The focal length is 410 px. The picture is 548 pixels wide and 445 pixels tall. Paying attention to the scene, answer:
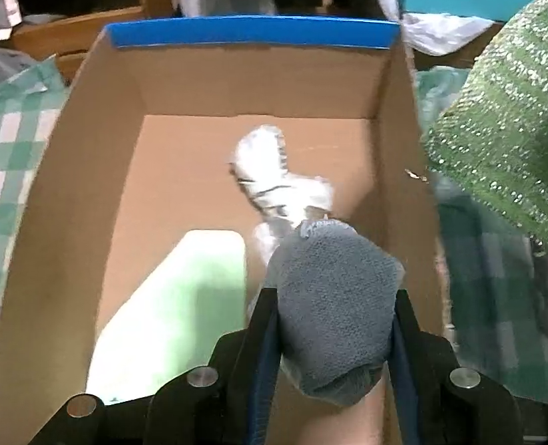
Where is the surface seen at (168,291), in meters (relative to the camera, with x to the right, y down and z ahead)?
(-0.075, 0.049, 0.278)

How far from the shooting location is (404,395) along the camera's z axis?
0.272ft

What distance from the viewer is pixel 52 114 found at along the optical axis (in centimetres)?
37.8

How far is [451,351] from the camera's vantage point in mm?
86

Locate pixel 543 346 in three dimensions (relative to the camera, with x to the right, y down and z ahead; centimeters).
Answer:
(19.5, 9.7, 24.4)

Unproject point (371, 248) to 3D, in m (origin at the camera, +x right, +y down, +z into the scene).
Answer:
(0.026, 0.007, 0.107)

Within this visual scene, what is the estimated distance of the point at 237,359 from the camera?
0.291ft

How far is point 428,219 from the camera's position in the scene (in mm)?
190

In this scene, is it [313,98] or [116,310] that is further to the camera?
[313,98]

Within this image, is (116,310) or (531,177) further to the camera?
(116,310)

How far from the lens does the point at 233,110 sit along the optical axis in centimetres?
34.9

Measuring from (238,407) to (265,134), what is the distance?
232mm

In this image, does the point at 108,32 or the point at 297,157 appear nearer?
the point at 108,32

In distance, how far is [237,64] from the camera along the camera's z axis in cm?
29.7

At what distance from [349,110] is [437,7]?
280 millimetres

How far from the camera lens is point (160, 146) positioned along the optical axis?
0.349m

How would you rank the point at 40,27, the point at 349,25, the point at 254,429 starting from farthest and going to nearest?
the point at 40,27, the point at 349,25, the point at 254,429

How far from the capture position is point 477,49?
0.537m

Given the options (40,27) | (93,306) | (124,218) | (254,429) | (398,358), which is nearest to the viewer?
(254,429)

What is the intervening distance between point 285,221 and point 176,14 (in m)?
0.633

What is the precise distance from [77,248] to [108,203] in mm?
55

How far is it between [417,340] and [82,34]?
0.868 m

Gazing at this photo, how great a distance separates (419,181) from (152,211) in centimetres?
21.2
